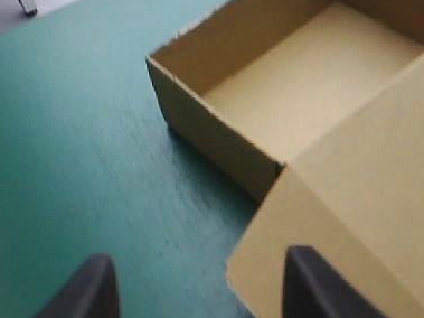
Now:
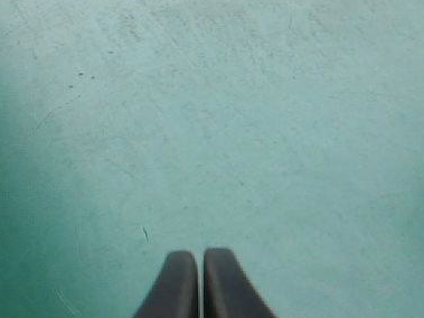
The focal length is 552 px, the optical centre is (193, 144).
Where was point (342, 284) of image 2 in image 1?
out of view
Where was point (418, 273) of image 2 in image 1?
out of view
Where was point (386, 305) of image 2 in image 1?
out of view
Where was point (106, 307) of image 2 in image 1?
out of view
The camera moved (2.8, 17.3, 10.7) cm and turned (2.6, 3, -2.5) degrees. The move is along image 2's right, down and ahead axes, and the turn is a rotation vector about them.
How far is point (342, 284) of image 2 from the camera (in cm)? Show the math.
In image 1: out of view, so can't triangulate
Depth ~ 27.9 cm
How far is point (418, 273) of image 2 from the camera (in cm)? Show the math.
In image 1: out of view, so can't triangulate
Depth ~ 27.8 cm
